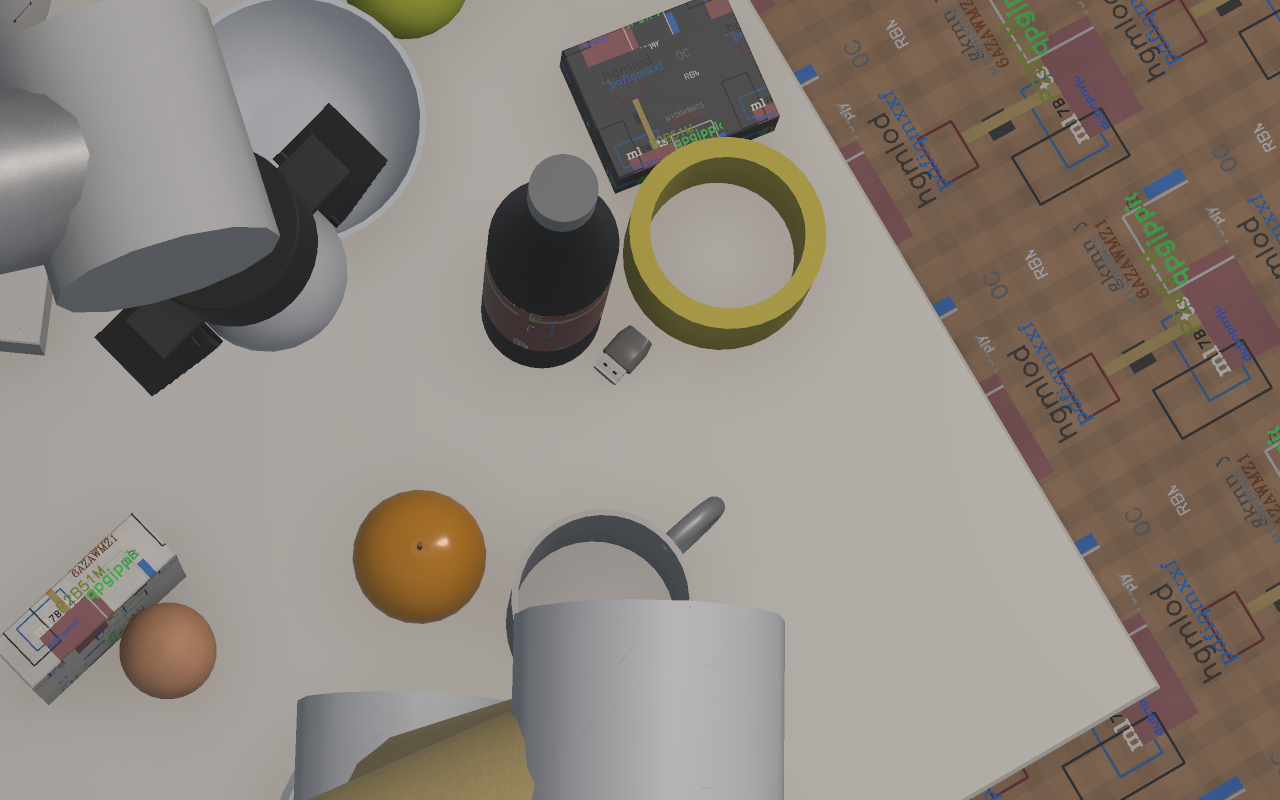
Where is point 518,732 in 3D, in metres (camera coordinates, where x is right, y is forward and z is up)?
(-0.041, 1.068, -0.111)

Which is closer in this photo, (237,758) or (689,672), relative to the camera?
(689,672)

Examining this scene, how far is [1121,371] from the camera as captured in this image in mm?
2498

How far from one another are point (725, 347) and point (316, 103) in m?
0.238

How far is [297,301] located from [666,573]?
30.4 centimetres

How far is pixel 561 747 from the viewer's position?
104.7 centimetres

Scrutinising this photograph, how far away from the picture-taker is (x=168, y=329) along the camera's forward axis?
1.283m

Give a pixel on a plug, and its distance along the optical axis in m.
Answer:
[623, 354], 1.580 m

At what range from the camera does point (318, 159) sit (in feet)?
4.222

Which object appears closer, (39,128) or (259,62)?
(39,128)

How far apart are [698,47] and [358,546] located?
304mm

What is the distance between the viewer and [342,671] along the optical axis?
5.079 ft

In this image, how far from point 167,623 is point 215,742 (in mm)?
71

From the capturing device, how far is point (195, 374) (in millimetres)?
1572

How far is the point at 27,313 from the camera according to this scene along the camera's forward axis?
154.5 cm

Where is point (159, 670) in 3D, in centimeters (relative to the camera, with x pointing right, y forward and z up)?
(-22.5, 149.9, -12.7)

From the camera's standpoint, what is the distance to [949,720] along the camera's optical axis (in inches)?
61.59

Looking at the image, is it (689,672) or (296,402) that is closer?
(689,672)
